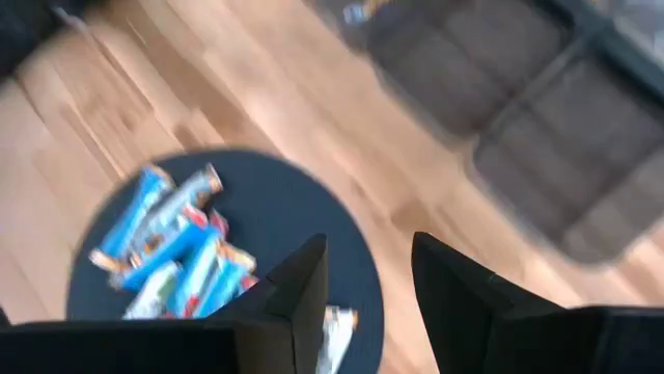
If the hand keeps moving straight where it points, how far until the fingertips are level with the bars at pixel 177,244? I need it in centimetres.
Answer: 23.0cm
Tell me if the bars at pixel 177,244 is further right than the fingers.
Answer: no
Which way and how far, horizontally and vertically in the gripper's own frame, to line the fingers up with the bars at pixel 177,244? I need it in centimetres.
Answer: 18.8cm to the left, 13.3cm down
